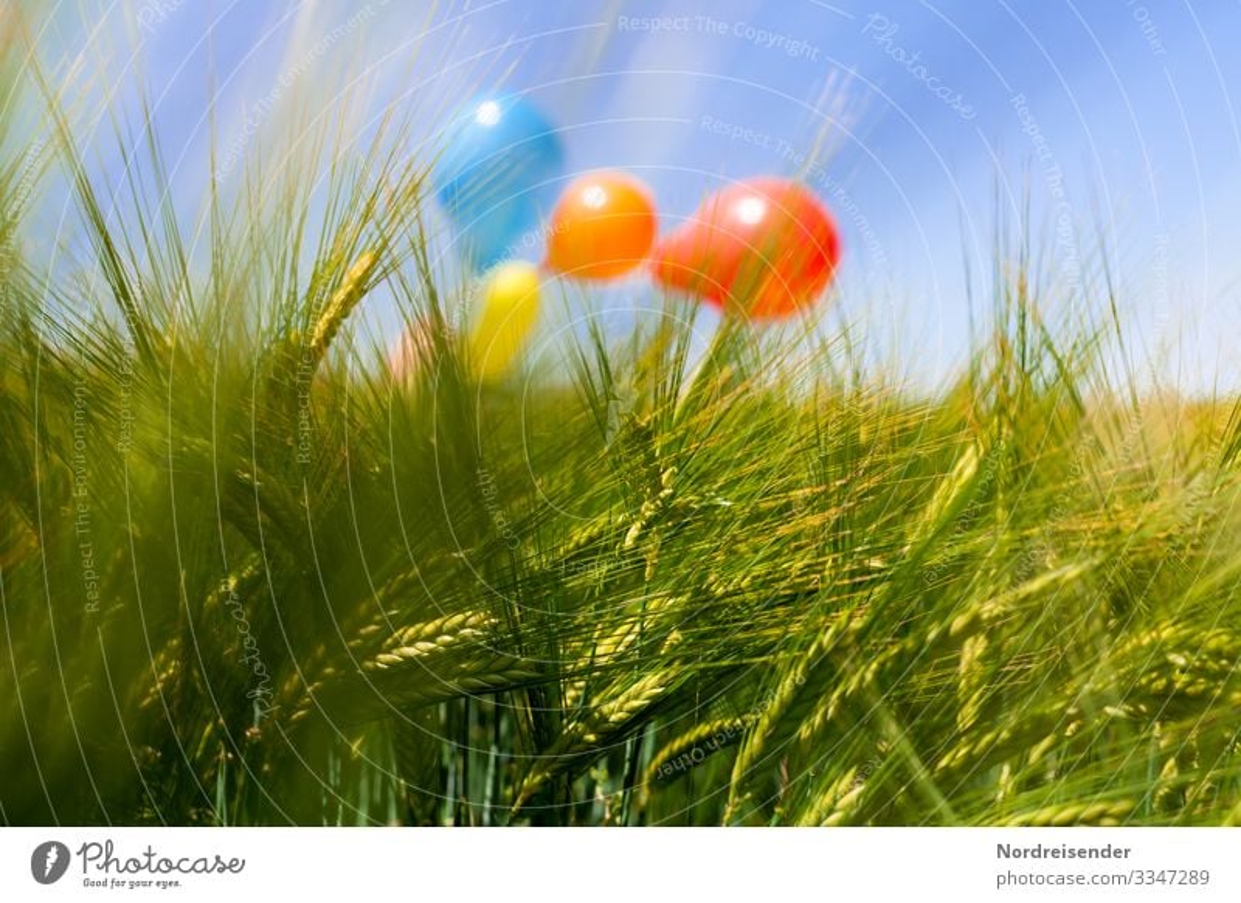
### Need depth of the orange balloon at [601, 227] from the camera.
2.62 m

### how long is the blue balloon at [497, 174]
0.31 m

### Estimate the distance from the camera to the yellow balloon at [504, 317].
2.40 m

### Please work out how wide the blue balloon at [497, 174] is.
0.21 m

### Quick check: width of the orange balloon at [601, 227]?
0.19 m

